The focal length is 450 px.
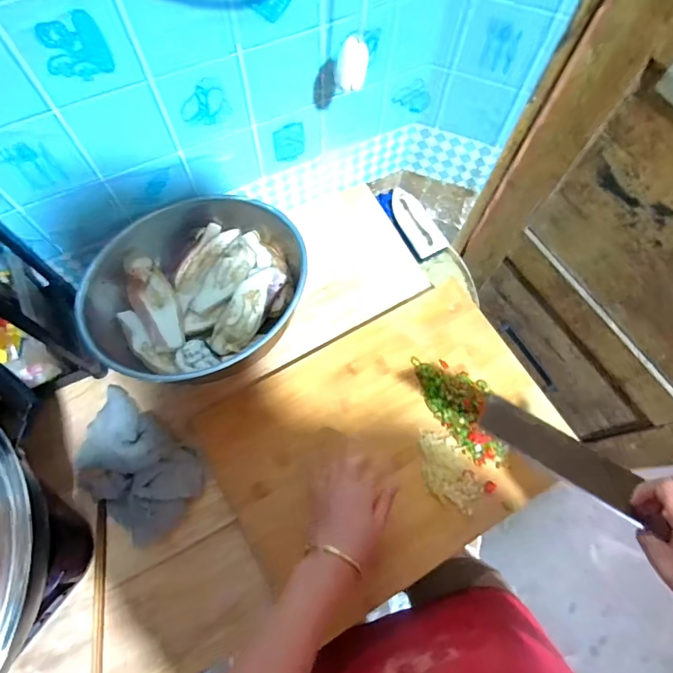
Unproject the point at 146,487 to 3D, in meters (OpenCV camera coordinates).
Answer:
(-0.244, 0.195, 0.572)

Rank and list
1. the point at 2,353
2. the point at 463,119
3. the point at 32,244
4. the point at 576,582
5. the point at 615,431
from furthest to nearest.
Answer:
the point at 576,582, the point at 615,431, the point at 463,119, the point at 32,244, the point at 2,353

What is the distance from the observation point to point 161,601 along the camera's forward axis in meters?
0.563

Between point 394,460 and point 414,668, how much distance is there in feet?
0.770

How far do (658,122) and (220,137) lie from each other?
585mm

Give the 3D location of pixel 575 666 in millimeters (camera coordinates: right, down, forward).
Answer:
(650, 897, 1210)

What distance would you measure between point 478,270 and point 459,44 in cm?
59.7

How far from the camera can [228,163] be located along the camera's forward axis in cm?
62.9

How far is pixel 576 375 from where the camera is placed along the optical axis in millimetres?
1024

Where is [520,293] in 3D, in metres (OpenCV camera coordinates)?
(0.431, -0.101, 1.040)

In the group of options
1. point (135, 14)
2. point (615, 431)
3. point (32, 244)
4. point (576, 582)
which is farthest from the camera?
point (576, 582)

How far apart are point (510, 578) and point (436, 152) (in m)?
1.180

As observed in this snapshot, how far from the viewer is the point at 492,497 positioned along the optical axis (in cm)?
59.0

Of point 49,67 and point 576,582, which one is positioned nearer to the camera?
point 49,67

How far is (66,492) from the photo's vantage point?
1.935 ft

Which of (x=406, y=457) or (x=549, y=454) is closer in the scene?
(x=549, y=454)

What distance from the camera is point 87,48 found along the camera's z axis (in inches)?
16.43

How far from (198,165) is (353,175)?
28.6 centimetres

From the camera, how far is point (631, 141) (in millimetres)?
642

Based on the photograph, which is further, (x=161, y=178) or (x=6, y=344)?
(x=161, y=178)

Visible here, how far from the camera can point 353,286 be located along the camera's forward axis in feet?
2.435

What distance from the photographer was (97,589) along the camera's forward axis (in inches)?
22.15
